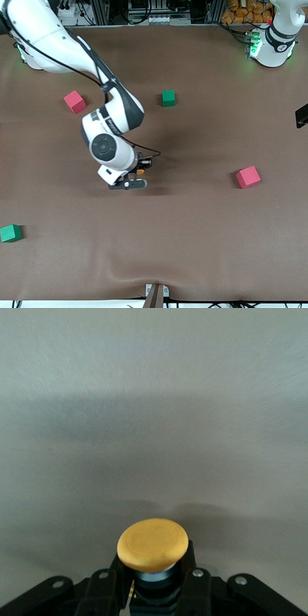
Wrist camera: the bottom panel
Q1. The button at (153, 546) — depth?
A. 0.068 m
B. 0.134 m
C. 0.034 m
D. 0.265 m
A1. B. 0.134 m

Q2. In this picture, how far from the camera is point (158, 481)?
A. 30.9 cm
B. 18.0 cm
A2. B. 18.0 cm

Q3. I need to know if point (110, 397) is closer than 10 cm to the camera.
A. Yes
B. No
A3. B. No

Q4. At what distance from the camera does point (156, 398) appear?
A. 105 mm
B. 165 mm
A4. B. 165 mm

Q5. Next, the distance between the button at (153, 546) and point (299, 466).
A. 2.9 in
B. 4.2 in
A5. B. 4.2 in

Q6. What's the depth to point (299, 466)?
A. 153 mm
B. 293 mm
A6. A. 153 mm

